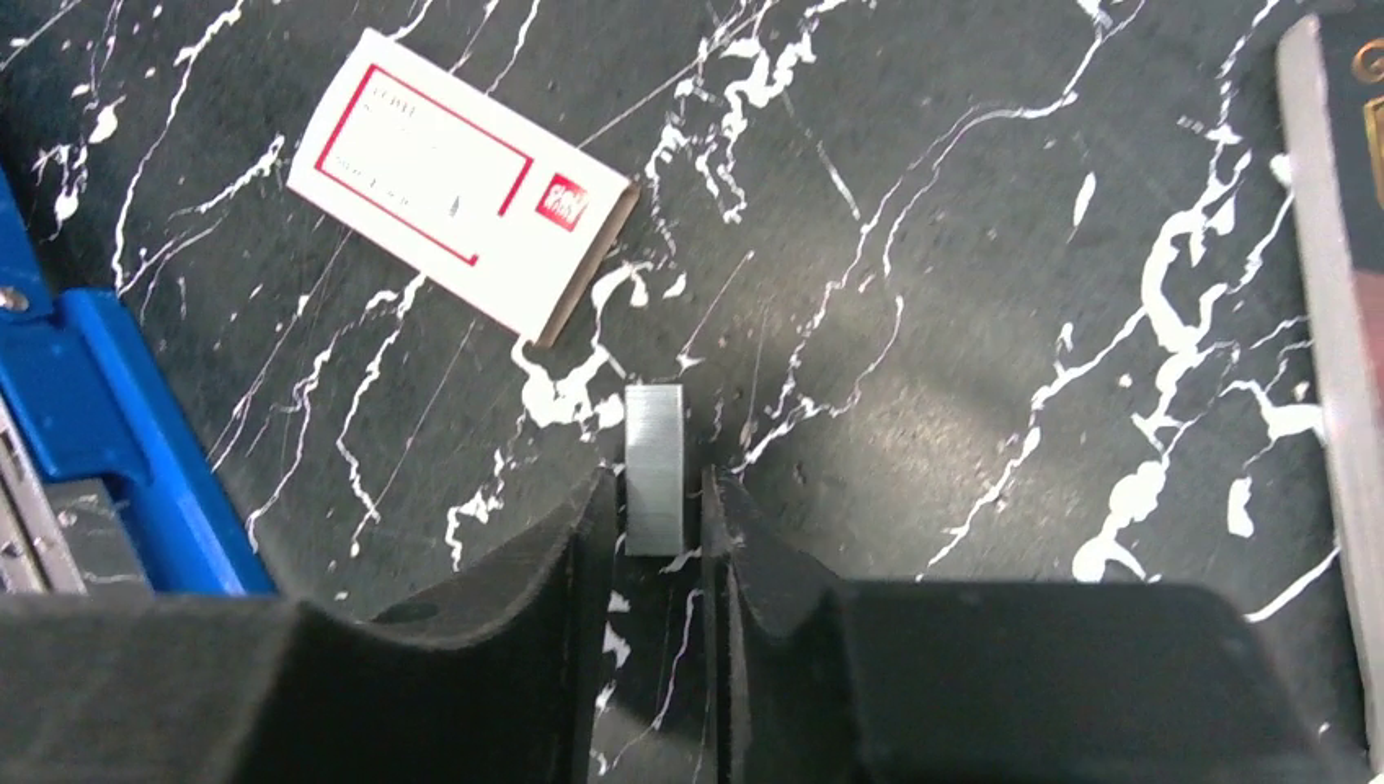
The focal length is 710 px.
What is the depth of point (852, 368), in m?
0.15
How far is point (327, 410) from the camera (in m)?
0.17
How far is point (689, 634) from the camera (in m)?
0.15
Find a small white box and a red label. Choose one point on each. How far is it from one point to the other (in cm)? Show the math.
Small white box: pixel (474, 195), depth ≈ 14.8 cm
Red label: pixel (563, 196), depth ≈ 14.6 cm
Difference across the image ≈ 1.9 cm
Depth difference = 14.8 − 14.6 = 0.2 cm
Straight-line distance = √(difference across the image² + depth difference²) = √(1.9² + 0.2²) = 1.9 cm
